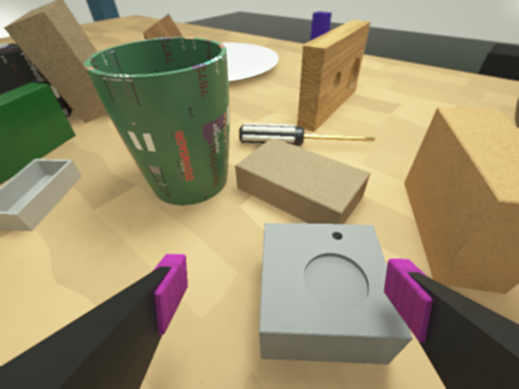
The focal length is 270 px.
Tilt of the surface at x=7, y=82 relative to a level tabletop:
90°
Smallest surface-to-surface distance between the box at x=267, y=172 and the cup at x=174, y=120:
0.8 centimetres
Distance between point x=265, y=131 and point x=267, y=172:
7.9 centimetres
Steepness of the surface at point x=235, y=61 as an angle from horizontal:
1°
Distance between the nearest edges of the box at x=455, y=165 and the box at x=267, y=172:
3.6 centimetres
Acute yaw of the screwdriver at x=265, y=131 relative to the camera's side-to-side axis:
7°
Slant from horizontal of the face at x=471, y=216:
90°
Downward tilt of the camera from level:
42°
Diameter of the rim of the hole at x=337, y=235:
0.6 centimetres
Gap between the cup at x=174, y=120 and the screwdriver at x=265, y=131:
3.3 centimetres
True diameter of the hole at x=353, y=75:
4.3 centimetres
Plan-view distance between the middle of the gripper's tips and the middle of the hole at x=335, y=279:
2.7 centimetres
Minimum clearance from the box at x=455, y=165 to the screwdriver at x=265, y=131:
5.6 centimetres
